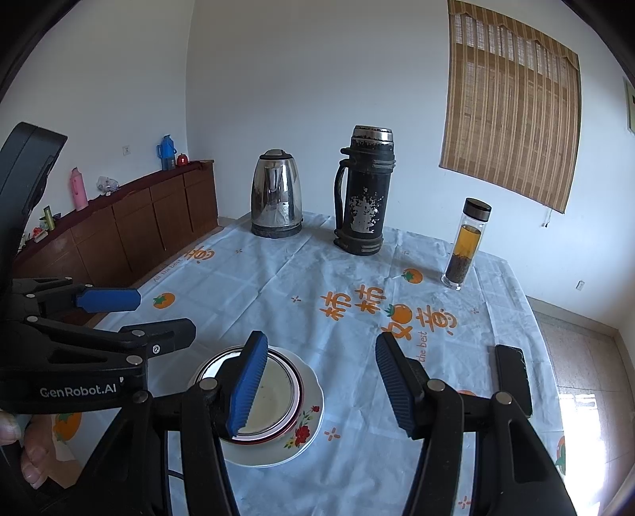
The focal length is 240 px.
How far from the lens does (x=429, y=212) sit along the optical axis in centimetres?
171.8

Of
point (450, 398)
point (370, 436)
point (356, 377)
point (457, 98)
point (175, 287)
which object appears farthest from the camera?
point (457, 98)

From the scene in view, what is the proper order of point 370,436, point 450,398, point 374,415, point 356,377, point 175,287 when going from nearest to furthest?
point 450,398
point 370,436
point 374,415
point 356,377
point 175,287

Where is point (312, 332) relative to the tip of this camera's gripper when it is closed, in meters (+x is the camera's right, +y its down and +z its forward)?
(-0.014, 0.067, 0.289)

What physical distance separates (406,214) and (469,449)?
70.47 inches

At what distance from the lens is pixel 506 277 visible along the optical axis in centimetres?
59.5

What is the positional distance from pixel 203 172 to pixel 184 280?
2.137m

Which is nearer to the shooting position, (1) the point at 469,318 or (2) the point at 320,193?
(1) the point at 469,318

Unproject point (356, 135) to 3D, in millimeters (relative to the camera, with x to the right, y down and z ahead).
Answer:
(85, -323, 504)

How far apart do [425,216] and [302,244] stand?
1.431m

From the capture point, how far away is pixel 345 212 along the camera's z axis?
61.8 centimetres

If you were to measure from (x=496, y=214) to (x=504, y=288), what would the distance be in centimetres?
134.6

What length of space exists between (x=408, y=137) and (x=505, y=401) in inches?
73.04

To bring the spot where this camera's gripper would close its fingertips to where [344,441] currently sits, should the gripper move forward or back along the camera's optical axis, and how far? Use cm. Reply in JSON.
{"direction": "forward", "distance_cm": 13.2}

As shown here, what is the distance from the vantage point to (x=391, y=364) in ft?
0.333

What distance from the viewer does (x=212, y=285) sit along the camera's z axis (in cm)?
50.9

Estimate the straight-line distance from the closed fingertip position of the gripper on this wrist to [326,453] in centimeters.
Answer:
22.5

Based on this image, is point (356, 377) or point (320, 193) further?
point (320, 193)

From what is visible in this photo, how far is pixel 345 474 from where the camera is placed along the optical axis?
8.76 inches

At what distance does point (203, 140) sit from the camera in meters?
2.142

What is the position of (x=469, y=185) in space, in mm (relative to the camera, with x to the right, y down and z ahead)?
(1109, -654, 1484)

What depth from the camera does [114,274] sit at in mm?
1486

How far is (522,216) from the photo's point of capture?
137.6cm

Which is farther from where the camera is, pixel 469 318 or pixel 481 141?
pixel 481 141

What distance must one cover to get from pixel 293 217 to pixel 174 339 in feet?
2.077

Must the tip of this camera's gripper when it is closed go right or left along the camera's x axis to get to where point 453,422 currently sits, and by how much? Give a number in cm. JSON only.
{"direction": "right", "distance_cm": 4.1}

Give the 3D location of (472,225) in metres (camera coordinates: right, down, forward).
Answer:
(0.340, -0.107, 0.459)
